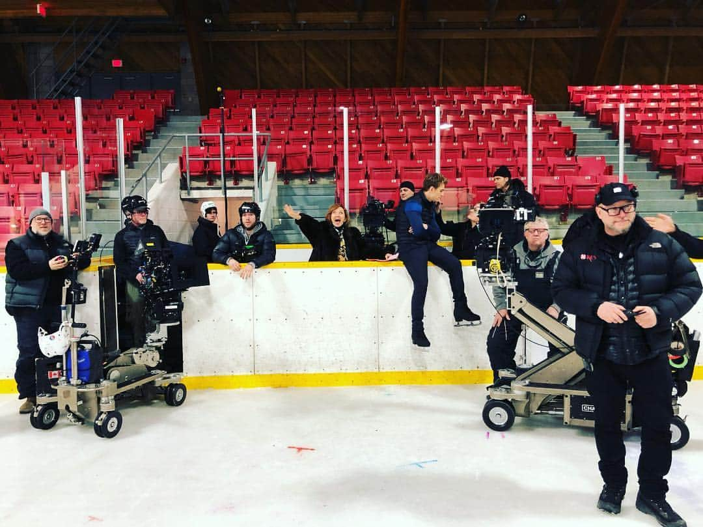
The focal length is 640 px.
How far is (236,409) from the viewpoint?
4832mm

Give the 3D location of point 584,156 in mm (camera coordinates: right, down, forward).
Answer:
(2695, -1237, 7371)

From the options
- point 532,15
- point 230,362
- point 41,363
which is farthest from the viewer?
point 532,15

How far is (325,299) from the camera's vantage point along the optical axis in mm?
5508

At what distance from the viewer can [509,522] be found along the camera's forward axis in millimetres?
2883

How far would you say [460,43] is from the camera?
16.3 metres

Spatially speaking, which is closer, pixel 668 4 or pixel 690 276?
pixel 690 276

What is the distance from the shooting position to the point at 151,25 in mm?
15867

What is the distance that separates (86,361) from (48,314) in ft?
1.97

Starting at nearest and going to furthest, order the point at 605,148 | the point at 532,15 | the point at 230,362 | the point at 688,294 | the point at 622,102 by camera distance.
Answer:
the point at 688,294
the point at 230,362
the point at 605,148
the point at 622,102
the point at 532,15

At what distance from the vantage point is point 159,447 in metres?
3.96

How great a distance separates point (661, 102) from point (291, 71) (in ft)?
28.9

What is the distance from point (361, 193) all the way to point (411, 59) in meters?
11.2

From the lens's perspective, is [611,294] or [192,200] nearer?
[611,294]

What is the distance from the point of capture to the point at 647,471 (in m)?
2.85

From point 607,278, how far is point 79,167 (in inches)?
190

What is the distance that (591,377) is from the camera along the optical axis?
2920 mm

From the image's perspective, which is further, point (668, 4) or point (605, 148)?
point (668, 4)

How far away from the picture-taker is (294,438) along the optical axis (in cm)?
414

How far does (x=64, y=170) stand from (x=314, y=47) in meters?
11.9

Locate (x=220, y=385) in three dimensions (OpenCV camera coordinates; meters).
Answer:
(-1.12, 1.05, 5.47)

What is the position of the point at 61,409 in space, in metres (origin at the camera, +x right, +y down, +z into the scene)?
(-2.01, 1.01, 4.41)

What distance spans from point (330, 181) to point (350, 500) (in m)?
4.01
